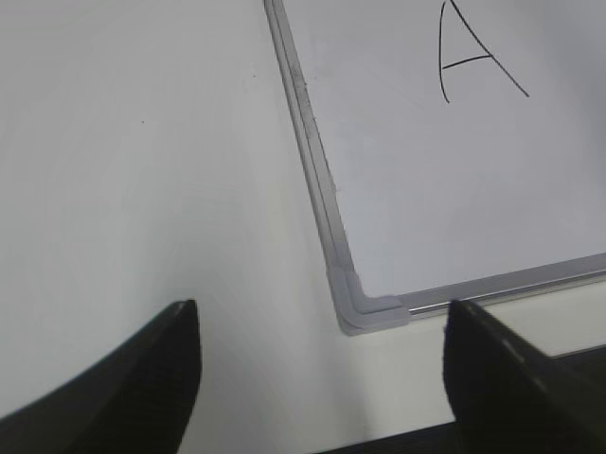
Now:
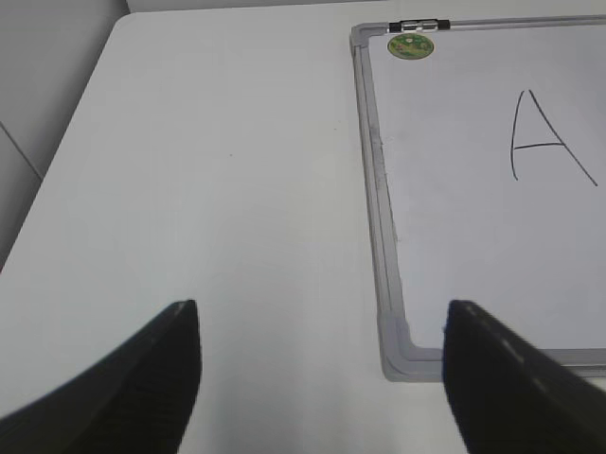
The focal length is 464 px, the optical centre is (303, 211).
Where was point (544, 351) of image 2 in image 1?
[493, 277]
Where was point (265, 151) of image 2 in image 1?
[182, 114]
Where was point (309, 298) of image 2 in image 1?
[254, 268]
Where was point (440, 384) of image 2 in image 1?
[397, 330]
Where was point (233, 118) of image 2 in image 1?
[139, 81]
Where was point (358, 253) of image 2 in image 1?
[298, 211]
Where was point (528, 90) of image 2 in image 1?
[450, 0]
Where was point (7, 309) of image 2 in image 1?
out of view
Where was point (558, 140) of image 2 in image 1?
[485, 52]
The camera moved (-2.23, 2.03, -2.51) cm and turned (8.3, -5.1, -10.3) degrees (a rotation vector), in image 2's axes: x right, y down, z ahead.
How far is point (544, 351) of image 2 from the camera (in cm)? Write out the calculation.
Same point in image 1: (493, 277)
Lens distortion: small
Without the rotation = (493, 277) rotated by (-8.3, 5.1, 10.3) degrees = (529, 392)
Shift in y = 392 - 351 = 41 px
Pixels from centre = 392 - 211 = 181 px
Depth = (focal length · move down - pixels from centre · move ahead) / shift = (464 · 2.03 - 181 · (-2.51)) / 41 = (941.92 - (-454.31)) / 41 = 1396.23 / 41 = 34.1 cm
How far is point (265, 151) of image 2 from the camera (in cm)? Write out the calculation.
Same point in image 1: (182, 114)
Lens distortion: small
Without the rotation = (182, 114) rotated by (-8.3, 5.1, 10.3) degrees = (240, 168)
Shift in x = 240 - 265 = -25 px
Pixels from centre = 240 - 303 = -63 px
Depth = (focal length · move right - pixels from centre · move ahead) / shift = (464 · (-2.23) - (-63) · (-2.51)) / (-25) = (-1034.72 - 158.13) / (-25) = -1192.85 / (-25) = 47.7 cm
